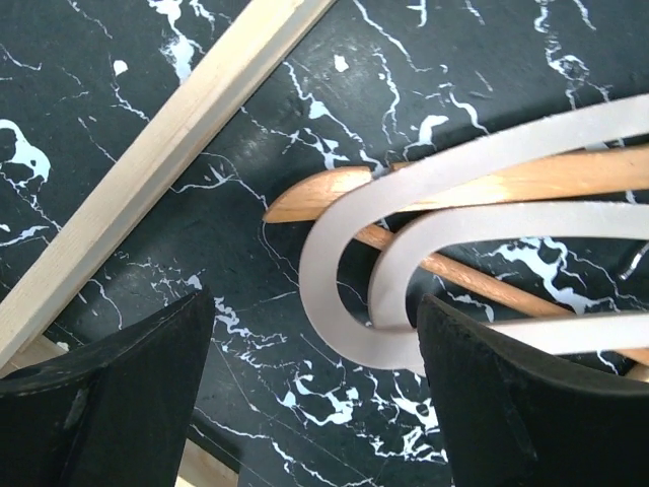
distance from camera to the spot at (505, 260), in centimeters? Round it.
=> 20 cm
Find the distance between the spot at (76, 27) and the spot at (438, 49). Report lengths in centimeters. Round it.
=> 15 cm
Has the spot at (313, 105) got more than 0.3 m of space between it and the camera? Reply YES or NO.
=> NO
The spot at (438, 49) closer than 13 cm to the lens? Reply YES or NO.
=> NO
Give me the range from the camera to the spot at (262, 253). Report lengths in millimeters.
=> 187 mm
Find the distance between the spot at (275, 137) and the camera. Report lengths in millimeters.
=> 172 mm
